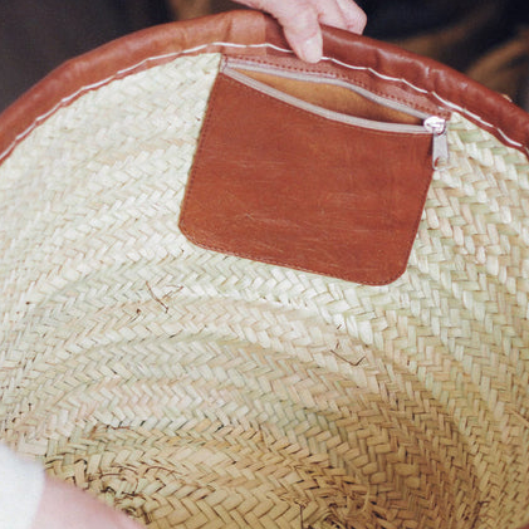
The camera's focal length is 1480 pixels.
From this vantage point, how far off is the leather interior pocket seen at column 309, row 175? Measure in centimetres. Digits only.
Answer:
97.3
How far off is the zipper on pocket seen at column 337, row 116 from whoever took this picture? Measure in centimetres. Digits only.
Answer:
95.5
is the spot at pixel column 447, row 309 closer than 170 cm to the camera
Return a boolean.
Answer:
true
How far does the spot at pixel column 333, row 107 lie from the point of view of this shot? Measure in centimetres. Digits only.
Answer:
96.4
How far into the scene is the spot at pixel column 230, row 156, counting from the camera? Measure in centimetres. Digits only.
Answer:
97.8
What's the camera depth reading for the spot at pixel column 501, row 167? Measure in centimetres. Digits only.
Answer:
92.4
